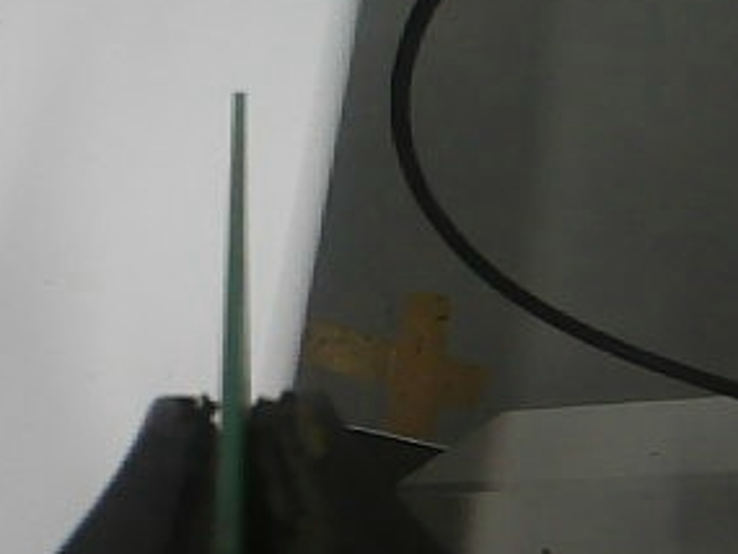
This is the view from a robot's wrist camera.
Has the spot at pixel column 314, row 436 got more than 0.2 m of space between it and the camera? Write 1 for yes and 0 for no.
0

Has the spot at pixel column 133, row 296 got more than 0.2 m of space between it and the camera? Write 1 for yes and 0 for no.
1

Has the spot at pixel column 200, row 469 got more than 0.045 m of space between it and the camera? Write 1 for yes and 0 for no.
1

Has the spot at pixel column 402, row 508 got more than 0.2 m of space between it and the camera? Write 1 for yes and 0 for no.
0

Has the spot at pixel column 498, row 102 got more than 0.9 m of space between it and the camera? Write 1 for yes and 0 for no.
1

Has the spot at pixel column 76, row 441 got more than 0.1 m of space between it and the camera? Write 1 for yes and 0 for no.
1

